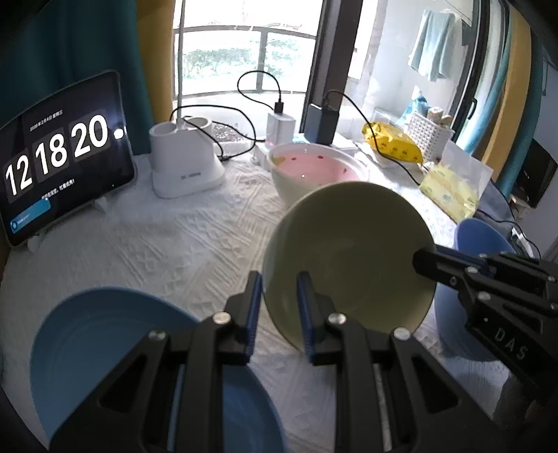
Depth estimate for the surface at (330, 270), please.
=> It's about 14.5 cm away.
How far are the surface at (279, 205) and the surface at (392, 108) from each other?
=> Roughly 258.5 cm.
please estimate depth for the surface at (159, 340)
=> About 6.2 cm from the camera.
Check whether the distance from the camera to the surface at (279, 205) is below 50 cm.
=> yep
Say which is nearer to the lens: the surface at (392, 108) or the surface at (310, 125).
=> It's the surface at (310, 125).
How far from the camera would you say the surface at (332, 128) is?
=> Depth: 32.4 cm.
